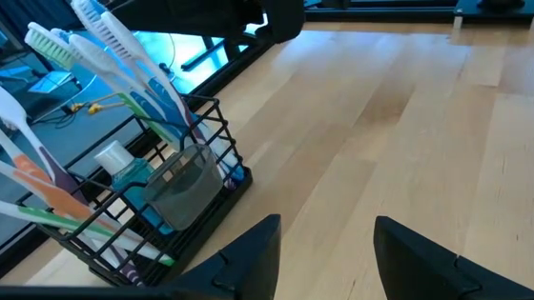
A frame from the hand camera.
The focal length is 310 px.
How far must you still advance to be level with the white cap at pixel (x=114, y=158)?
142 mm
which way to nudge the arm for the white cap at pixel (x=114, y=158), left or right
Left
